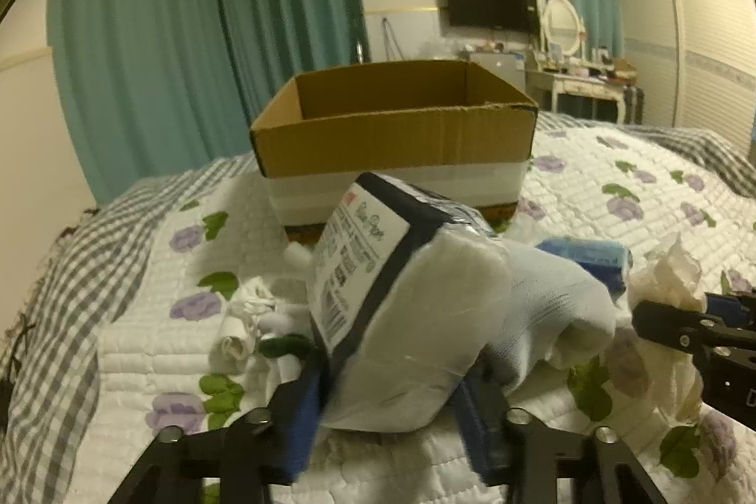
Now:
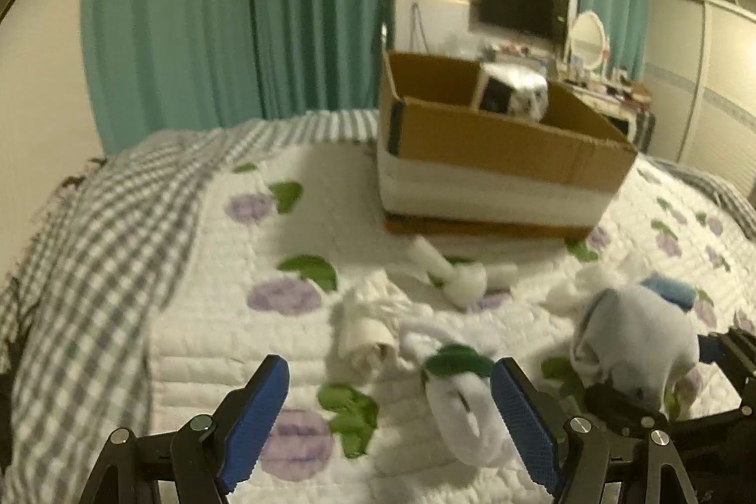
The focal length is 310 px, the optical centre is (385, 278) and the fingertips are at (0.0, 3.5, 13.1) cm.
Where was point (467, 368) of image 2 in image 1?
[287, 352]
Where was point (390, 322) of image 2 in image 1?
[248, 319]
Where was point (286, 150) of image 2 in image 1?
[222, 184]
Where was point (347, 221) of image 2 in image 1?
[258, 239]
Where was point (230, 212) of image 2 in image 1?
[173, 244]
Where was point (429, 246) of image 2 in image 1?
[302, 251]
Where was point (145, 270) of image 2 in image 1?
[109, 295]
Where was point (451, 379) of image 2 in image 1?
[276, 362]
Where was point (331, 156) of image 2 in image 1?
[255, 183]
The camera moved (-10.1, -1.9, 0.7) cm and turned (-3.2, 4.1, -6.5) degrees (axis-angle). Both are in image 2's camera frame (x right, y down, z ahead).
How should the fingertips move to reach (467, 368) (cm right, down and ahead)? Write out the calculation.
In image 1: (287, 352)
Lens distortion: small
Without the rotation = (287, 352) rotated by (3.2, -4.1, 6.5) degrees = (256, 323)
Parallax in x = 256 − 467 = -211 px
Pixels from centre = 256 − 385 = -129 px
Depth = (focal length × move right − pixels from centre × move ahead) / parallax = (310 × (-10.1) − (-129) × 0.7) / (-211) = (-3131 − (-90.3)) / (-211) = -3040.7 / (-211) = 14.4 cm
Right of the camera ≈ 4.0 cm
Down from the camera ≈ 4.4 cm
Offset = (right, down, depth) − fingertips = (4.0, 4.4, 14.4) − (0.0, 3.5, 13.1) = (4.0, 0.9, 1.3) cm
Is that point where the fingertips would close? maybe
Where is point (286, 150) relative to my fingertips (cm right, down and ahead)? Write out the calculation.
In image 1: (222, 184)
Lens distortion: too large to triangulate
Depth by eye ≈ 30.4 cm
Right of the camera ≈ -10.8 cm
Down from the camera ≈ -13.9 cm
Offset = (right, down, depth) − fingertips = (-10.8, -13.9, 30.4) − (0.0, 3.5, 13.1) = (-10.8, -17.4, 17.3) cm
Is that point where the fingertips would close? no
